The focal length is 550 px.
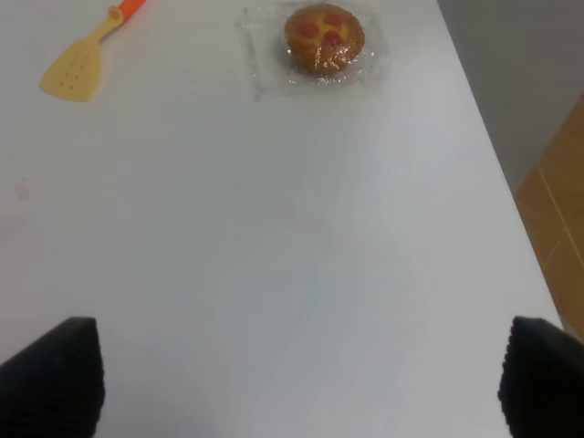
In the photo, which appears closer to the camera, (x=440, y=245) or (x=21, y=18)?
(x=440, y=245)

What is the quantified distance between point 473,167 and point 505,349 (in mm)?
160

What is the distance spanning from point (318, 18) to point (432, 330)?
0.999ft

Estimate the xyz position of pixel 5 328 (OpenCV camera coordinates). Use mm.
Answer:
(-190, 71, 370)

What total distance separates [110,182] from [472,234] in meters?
0.287

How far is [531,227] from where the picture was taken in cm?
144.8

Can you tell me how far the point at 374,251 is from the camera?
1.380 feet

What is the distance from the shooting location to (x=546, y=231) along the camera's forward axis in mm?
1433

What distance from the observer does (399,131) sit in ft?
1.613

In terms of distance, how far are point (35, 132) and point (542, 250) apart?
1270 millimetres

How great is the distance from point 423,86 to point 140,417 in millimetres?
376

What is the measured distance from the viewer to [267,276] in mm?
403

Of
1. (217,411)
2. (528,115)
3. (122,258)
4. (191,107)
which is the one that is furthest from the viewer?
(528,115)

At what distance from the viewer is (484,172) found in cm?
47.0

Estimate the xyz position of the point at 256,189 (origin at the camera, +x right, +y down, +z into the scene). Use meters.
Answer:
(-0.030, -0.025, 0.446)

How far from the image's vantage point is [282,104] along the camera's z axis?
50.3 centimetres

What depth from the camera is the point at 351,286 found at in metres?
0.404

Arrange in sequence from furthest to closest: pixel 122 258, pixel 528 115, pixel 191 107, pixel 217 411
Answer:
pixel 528 115, pixel 191 107, pixel 122 258, pixel 217 411

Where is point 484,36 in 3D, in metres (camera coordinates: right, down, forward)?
(0.300, -0.289, 0.885)

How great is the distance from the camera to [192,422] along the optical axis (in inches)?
13.56

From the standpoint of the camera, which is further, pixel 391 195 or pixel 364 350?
pixel 391 195

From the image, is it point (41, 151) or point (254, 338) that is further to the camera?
point (41, 151)

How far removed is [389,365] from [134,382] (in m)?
0.166
